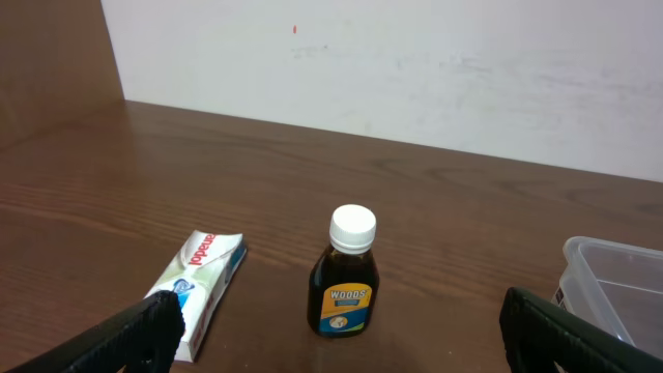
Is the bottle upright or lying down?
The bottle is standing upright.
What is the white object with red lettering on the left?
It's a small box, with red lettering that appears to read "Panadol".
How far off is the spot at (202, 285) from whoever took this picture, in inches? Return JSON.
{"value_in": 10.3}
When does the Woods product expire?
I can't tell its expiry date from this photo.
